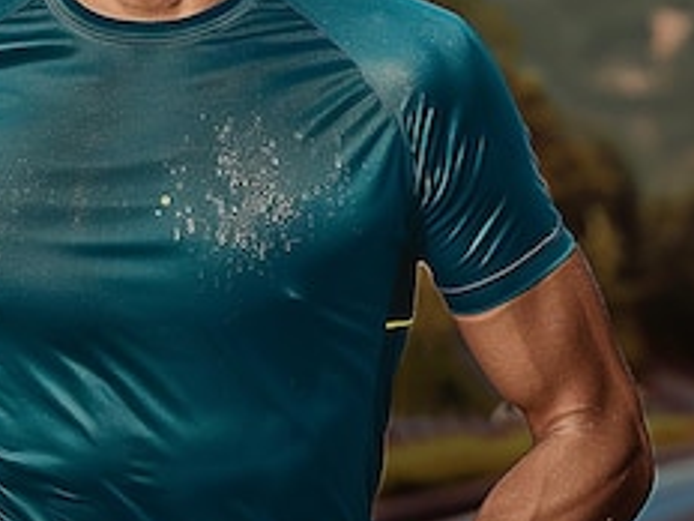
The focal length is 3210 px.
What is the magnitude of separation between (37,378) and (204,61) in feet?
0.89

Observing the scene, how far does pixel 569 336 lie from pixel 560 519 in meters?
0.15

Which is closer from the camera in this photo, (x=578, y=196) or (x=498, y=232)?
(x=498, y=232)

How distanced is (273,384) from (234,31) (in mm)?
267

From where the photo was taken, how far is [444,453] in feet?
118

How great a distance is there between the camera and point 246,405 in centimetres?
240

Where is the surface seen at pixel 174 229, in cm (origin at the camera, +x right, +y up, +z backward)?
(-13, 2, -236)

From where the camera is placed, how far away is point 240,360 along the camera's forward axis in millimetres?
2386

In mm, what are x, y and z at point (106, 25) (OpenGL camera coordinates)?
(-180, 176, -2416)

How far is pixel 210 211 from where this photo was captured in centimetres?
237

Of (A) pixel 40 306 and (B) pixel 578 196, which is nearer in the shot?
(A) pixel 40 306

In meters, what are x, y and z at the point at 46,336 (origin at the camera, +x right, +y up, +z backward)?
(-0.22, -0.06, -2.42)

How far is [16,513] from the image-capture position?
2565 millimetres

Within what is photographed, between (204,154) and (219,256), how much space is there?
8 centimetres

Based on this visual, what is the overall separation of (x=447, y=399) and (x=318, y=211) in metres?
43.2

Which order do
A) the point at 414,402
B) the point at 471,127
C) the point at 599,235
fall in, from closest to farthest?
the point at 471,127 < the point at 414,402 < the point at 599,235

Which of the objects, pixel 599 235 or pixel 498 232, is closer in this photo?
pixel 498 232

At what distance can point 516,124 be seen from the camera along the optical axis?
2.41 m

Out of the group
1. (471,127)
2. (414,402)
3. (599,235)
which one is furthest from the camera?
(599,235)

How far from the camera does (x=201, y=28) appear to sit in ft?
7.92

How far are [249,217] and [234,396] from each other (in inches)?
5.5

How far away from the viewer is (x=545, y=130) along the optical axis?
5084 cm

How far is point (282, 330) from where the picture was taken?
93.9 inches
